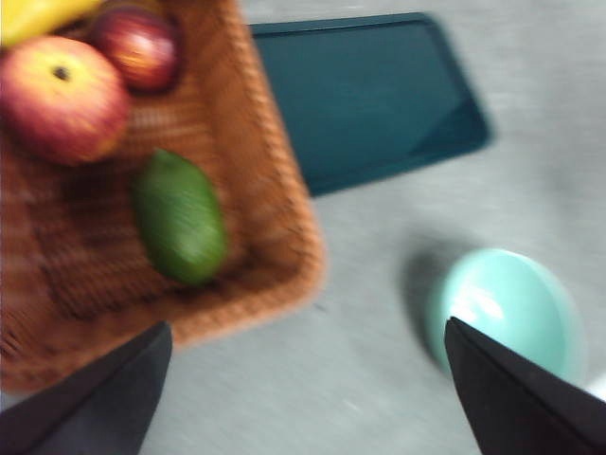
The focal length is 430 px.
When the brown woven wicker basket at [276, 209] and the smaller dark red apple at [138, 45] are compared by distance to the fingertips, the closer is the brown woven wicker basket.
When the yellow banana and the dark green oval avocado are compared by distance to the fingertips, the closer is the dark green oval avocado.
When the red-and-yellow apple at [62, 99] and the flat dark teal rectangular tray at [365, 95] are compared by distance to the fingertips, the closer is the red-and-yellow apple.
